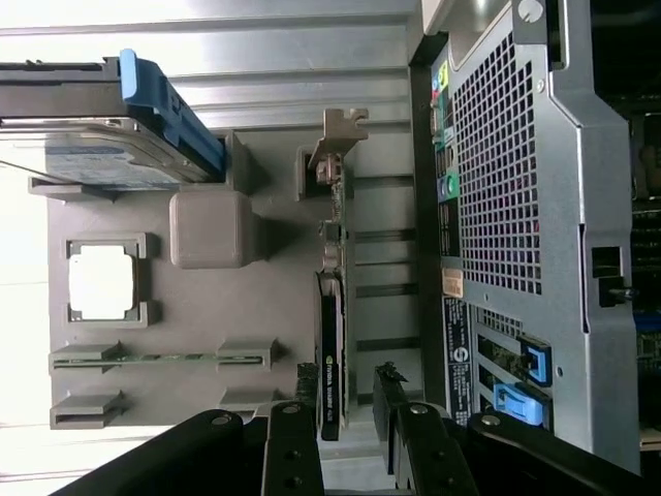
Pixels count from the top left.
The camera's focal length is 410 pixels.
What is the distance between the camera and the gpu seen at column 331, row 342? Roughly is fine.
22 cm
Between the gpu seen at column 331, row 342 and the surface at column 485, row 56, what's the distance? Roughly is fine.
16 cm
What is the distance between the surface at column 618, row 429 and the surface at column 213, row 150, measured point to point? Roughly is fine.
22 cm
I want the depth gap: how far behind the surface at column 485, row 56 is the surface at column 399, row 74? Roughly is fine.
10 cm
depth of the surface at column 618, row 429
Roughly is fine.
13 cm
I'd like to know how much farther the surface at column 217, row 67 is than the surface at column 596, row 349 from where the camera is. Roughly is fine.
16 cm
